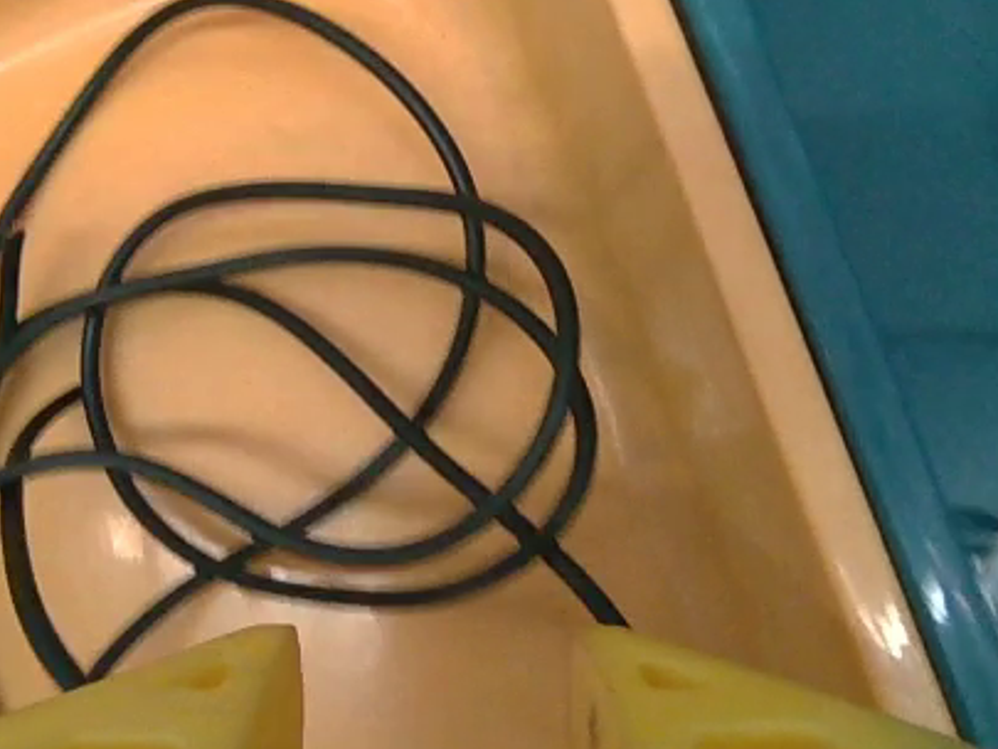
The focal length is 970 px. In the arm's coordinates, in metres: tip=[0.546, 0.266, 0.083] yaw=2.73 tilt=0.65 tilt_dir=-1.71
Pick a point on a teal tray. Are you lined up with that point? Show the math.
Teal tray: pixel (922, 77)
Where the gripper would land if lowered straight down: (510, 597)
Offset right in the image ≈ 0.066 m
Offset up in the image ≈ 0.080 m
Image right, in the arm's axes = (cos(yaw), sin(yaw)) = (cos(2.73), sin(2.73)) = (-0.916, 0.400)
Image up, in the arm's axes = (-sin(yaw), cos(yaw)) = (-0.400, -0.916)
Move = offset right * image right + offset up * image up = 0.066 * (-0.916, 0.400) + 0.080 * (-0.400, -0.916) = (-0.092, -0.047) m
Target = tip + move = (0.546, 0.266) + (-0.092, -0.047) = (0.454, 0.219) m
Length of the move = sqrt((-0.092)^2 + (-0.047)^2) = 0.103 m
Lined up (within 0.02 m)? 0.103 >= 0.02, so no
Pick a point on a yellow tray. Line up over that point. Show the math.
Yellow tray: pixel (676, 200)
Where the gripper would land if lowered straight down: (510, 597)
Offset right in the image ≈ 0.025 m
Offset up in the image ≈ 0.047 m
Image right, in the arm's axes = (cos(yaw), sin(yaw)) = (cos(2.73), sin(2.73)) = (-0.916, 0.400)
Image up, in the arm's axes = (-sin(yaw), cos(yaw)) = (-0.400, -0.916)
Move = offset right * image right + offset up * image up = 0.025 * (-0.916, 0.400) + 0.047 * (-0.400, -0.916) = (-0.042, -0.033) m
Target = tip + move = (0.546, 0.266) + (-0.042, -0.033) = (0.504, 0.233) m
Length of the move = sqrt((-0.042)^2 + (-0.033)^2) = 0.053 m
Lined up before the move (within 0.02 m)? 0.053 >= 0.02, so no
